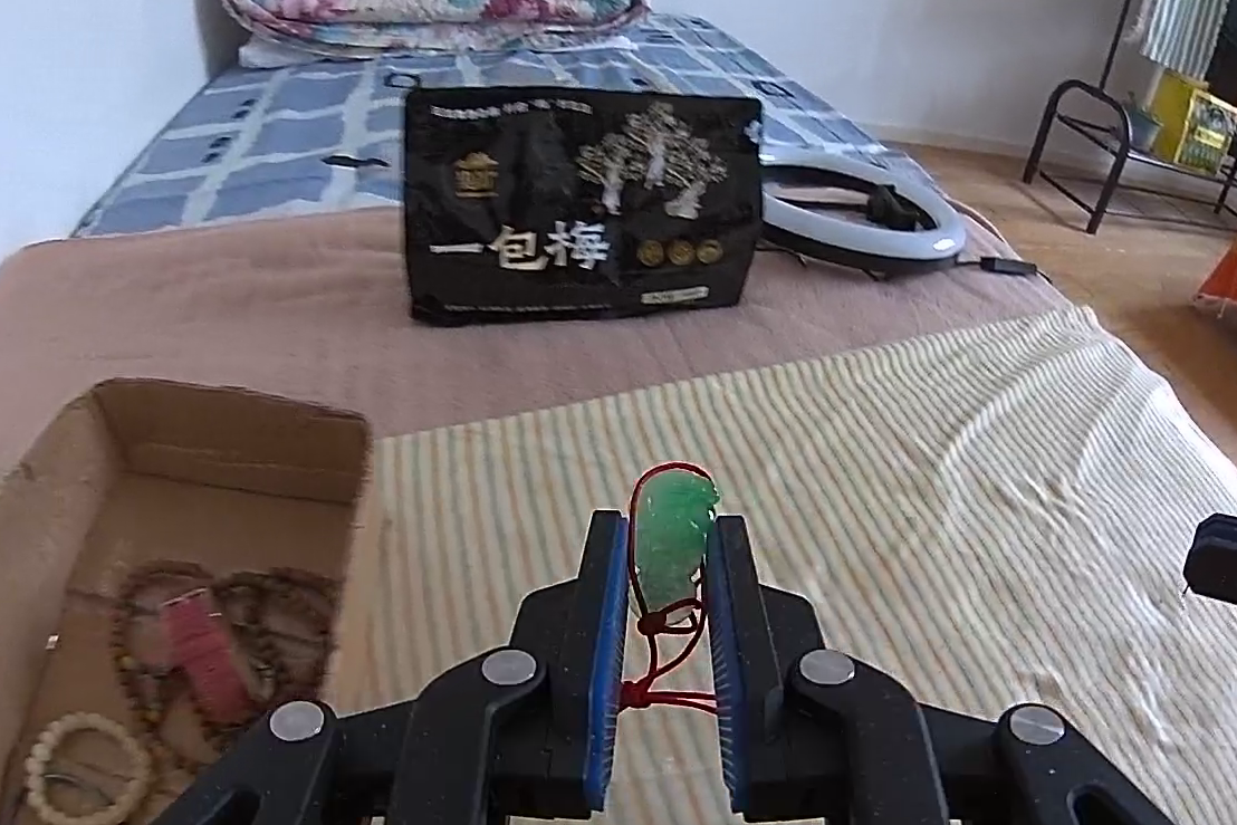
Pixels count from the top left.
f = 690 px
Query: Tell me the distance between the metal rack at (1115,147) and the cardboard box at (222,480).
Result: ~2.256 meters
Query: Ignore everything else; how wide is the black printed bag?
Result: ~0.156 meters
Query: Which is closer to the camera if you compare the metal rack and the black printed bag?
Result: The black printed bag
